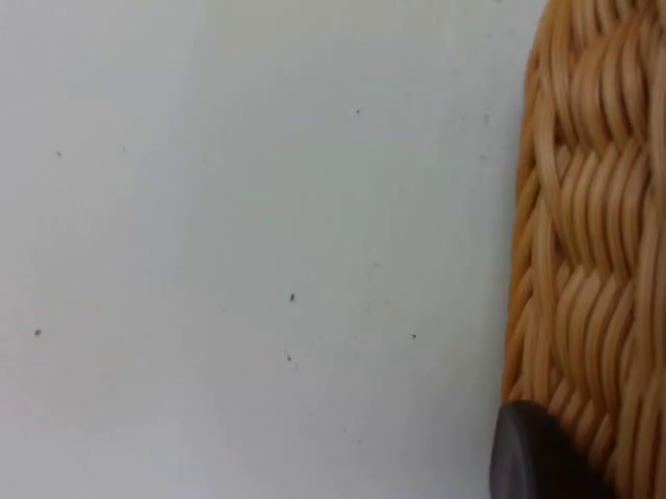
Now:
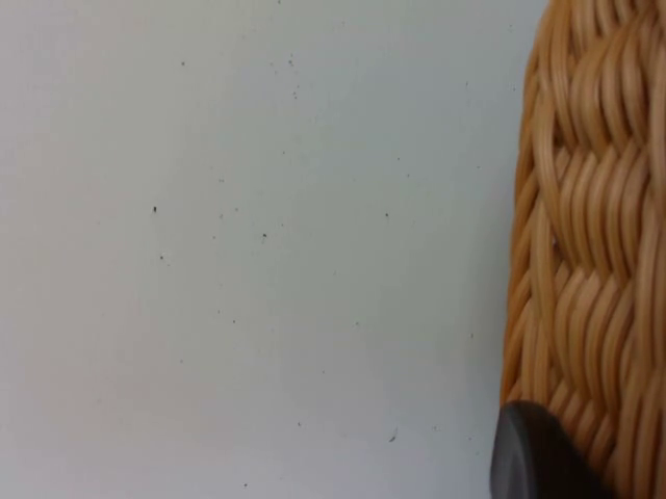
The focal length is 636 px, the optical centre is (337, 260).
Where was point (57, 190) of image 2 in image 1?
[178, 265]
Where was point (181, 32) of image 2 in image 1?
[360, 66]
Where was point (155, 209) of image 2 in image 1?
[293, 295]
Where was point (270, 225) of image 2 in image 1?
[426, 324]
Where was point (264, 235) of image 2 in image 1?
[417, 336]
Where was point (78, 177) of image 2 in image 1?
[206, 248]
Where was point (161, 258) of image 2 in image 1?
[290, 359]
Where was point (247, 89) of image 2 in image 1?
[427, 148]
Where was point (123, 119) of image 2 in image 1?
[272, 175]
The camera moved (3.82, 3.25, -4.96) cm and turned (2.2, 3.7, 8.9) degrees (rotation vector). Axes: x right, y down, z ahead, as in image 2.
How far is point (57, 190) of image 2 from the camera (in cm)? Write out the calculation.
Same point in image 1: (178, 265)
Lens distortion: small
Corrected for the turn = (178, 265) rotated by (-2.2, -3.7, -8.9) degrees = (138, 318)
Shift in y = 318 - 190 = 128 px
Pixels from centre = 318 - 260 = 58 px
Depth = (focal length * move down - pixels from centre * move ahead) / shift = (636 * 3.25 - 58 * (-4.96)) / 128 = (2067 - (-287.68)) / 128 = 2354.68 / 128 = 18.4 cm
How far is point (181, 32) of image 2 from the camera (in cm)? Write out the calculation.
Same point in image 1: (360, 66)
Lens distortion: small
Corrected for the turn = (360, 66) rotated by (-2.2, -3.7, -8.9) degrees = (291, 94)
Shift in x = 291 - 181 = 110 px
Pixels from centre = 291 - 337 = -46 px
Depth = (focal length * move right - pixels from centre * move ahead) / shift = (636 * 3.82 - (-46) * (-4.96)) / 110 = (2429.52 - 228.16) / 110 = 2201.36 / 110 = 20.0 cm
